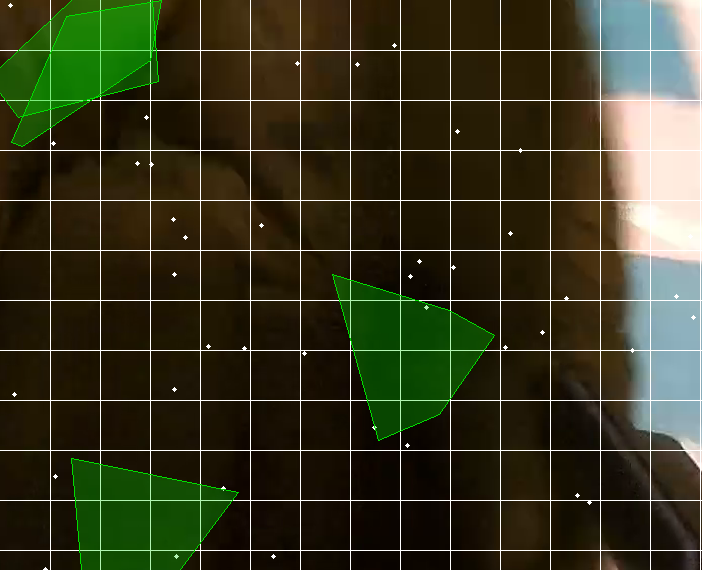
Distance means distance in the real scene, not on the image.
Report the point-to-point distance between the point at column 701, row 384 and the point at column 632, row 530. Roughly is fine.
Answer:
96 mm
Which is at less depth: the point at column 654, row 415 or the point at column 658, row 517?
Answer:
the point at column 658, row 517
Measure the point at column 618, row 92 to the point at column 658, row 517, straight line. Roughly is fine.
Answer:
170 mm
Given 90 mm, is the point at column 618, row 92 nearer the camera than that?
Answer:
no
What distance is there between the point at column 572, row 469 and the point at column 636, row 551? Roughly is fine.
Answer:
25 mm
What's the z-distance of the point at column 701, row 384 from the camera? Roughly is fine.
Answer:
158 mm
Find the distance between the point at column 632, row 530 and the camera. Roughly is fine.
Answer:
83 mm
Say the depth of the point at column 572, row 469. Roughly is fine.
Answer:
104 mm
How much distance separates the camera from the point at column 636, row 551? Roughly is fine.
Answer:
81 mm
